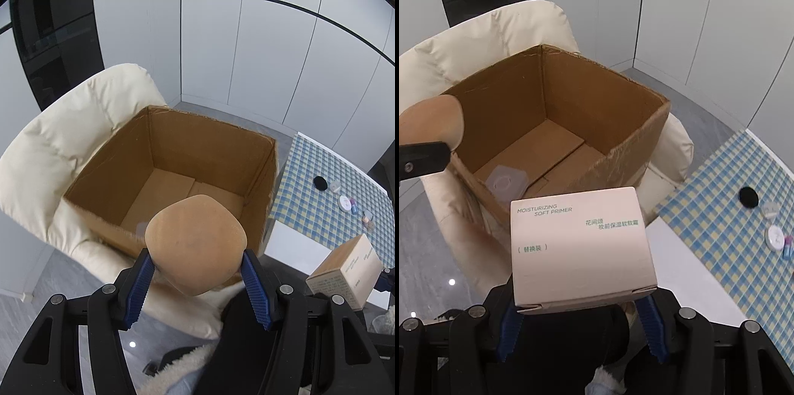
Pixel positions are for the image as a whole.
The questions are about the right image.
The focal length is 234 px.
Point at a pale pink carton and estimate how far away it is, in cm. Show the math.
Pixel: (581, 249)
Opposite edges: (511, 259), (648, 242)
Span in pixels = sqrt((648 - 511)^2 + (259 - 242)^2) = 138 px
Real span ≈ 5.1 cm
Depth = focal length * real span / span in pixels = 234 * 5.1 / 138 = 8.6 cm
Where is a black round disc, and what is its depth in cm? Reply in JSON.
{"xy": [748, 197], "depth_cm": 41.1}
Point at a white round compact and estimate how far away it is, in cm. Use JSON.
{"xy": [775, 236], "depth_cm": 36.0}
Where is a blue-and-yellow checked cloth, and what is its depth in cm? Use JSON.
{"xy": [779, 203], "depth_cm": 41.2}
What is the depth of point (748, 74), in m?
0.82
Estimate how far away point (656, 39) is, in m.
1.12
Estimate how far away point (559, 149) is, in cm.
51.7
